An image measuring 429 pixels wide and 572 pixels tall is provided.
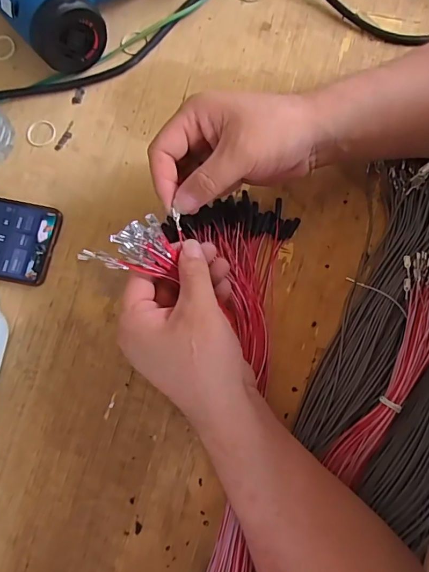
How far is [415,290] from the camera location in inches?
13.57

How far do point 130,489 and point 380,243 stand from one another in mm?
313

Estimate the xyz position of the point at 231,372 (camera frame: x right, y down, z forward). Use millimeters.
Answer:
(12, 59, 287)

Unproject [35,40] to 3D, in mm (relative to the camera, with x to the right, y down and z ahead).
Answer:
(-162, -226, 415)

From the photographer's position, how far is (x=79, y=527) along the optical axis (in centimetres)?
37.0

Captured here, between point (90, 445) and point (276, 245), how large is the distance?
24.5cm

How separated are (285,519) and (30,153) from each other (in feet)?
1.345

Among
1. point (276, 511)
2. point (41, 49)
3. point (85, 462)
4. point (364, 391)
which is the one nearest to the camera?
point (276, 511)

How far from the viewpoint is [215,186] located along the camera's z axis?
0.305 meters

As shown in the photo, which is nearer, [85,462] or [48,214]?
[85,462]

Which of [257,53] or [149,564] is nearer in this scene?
[149,564]

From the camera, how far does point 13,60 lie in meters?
0.479

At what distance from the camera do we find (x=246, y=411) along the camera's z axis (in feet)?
0.924

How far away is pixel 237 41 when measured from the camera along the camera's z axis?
0.448 meters

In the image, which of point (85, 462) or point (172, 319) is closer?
point (172, 319)

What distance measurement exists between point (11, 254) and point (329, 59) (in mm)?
373

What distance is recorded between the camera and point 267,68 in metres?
0.440

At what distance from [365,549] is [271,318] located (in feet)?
0.631

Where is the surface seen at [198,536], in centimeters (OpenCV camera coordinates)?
(-1.2, 21.0, 35.5)

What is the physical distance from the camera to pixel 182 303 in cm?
29.2

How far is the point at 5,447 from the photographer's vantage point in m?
0.393

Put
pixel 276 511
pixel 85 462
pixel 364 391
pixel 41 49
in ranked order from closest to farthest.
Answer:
pixel 276 511 → pixel 364 391 → pixel 85 462 → pixel 41 49

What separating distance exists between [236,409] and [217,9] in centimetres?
41.8
